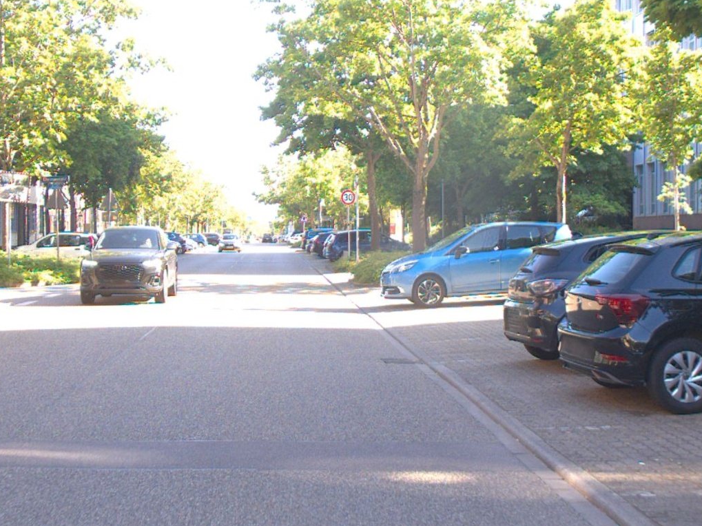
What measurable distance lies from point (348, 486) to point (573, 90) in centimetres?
2617

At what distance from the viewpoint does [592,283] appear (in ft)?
33.4

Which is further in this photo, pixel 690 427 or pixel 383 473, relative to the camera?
pixel 690 427

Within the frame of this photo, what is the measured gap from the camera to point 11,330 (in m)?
18.1

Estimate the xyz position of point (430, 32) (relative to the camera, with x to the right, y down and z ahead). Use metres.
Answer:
(2.26, -6.25, 31.59)

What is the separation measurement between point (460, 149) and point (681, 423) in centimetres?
4276

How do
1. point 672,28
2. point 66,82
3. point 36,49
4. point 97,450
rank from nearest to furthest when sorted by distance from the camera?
point 97,450 < point 672,28 < point 66,82 < point 36,49

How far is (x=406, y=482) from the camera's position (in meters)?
7.10

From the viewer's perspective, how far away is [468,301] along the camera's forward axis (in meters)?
24.5

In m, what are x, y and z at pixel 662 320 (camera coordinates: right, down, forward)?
(2.60, 0.45, 9.45)

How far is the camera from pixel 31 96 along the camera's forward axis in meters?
32.7

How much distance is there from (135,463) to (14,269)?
28980 millimetres

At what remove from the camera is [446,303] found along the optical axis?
78.4ft

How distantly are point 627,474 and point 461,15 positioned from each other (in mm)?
28352

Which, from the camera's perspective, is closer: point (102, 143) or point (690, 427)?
point (690, 427)

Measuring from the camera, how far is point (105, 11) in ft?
120

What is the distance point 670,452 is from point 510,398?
2.60 metres

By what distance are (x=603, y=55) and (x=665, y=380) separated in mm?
22804

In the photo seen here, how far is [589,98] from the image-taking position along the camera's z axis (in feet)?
115

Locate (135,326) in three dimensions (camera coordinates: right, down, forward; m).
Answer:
(-3.62, 1.01, 18.59)

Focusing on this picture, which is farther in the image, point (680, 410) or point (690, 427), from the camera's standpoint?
point (680, 410)

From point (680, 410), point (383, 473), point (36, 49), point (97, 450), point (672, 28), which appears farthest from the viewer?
point (36, 49)

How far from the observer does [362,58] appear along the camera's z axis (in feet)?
131
